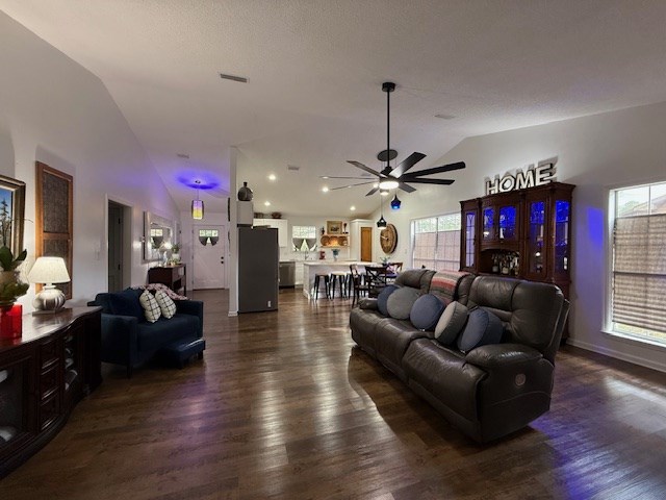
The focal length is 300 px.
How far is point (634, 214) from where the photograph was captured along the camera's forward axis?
3611 mm

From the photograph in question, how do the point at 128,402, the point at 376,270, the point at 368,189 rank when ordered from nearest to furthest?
1. the point at 128,402
2. the point at 376,270
3. the point at 368,189

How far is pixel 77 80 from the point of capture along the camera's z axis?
3289mm

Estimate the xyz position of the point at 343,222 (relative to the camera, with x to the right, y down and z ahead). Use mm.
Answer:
(363, -916, 9930)

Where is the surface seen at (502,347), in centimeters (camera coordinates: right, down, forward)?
(123, 71, 218)

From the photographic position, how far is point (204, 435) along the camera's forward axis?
84.5 inches

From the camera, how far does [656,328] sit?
3.42 metres

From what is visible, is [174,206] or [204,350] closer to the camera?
[204,350]

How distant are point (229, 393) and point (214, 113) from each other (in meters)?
3.73

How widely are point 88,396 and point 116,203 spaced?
305 centimetres

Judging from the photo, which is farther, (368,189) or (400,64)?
(368,189)

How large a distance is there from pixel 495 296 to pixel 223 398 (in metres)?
2.63

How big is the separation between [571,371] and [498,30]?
345cm

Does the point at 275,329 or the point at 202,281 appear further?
the point at 202,281

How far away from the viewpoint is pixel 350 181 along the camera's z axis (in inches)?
290

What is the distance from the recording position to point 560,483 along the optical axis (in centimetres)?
173

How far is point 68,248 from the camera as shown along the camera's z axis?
3.22 metres

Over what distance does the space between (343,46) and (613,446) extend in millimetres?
3629

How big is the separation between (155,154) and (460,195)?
6.09 meters

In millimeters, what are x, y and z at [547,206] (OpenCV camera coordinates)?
(3006, -604, 4184)

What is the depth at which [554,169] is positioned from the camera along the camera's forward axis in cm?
440

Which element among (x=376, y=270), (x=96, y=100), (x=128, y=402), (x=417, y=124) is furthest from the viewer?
(x=376, y=270)

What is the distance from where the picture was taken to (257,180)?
23.6 feet
